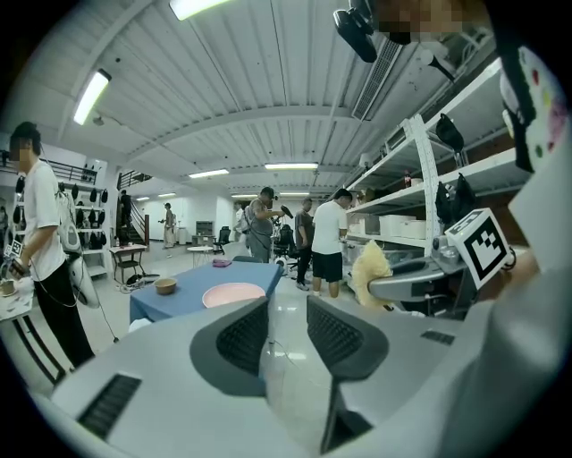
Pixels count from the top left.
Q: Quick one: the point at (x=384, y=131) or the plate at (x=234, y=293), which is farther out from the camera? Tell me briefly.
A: It would be the point at (x=384, y=131).
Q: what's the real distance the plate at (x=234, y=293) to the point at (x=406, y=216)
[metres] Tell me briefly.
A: My estimate is 1.56 meters.
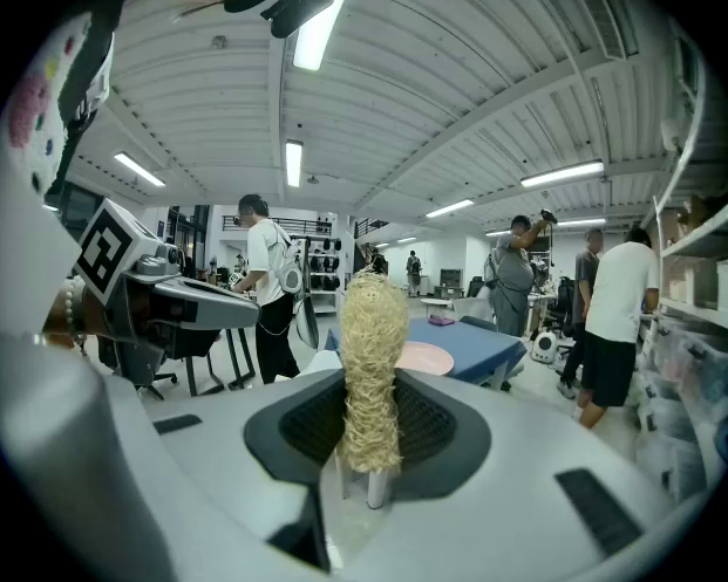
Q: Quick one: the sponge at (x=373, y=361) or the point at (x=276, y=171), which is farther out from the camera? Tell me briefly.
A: It would be the point at (x=276, y=171).
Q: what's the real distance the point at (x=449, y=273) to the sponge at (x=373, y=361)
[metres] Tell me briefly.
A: My estimate is 5.39 meters.
